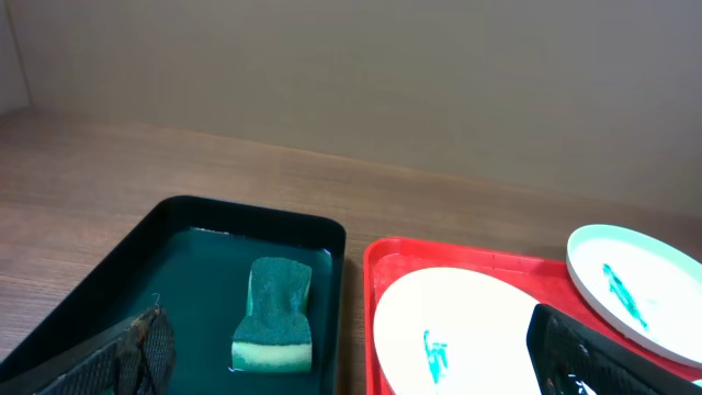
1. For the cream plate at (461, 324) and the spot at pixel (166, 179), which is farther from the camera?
the spot at pixel (166, 179)
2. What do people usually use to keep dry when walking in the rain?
An umbrella
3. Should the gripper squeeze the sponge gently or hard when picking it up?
Gently
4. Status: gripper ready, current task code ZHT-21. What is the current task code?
ZHT-21
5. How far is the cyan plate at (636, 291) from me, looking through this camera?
0.394 metres
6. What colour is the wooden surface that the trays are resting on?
Brown
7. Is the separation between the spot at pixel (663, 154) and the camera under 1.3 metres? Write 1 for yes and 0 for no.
1
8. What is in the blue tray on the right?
The tray on the right is red, not blue, and it has plates in it.
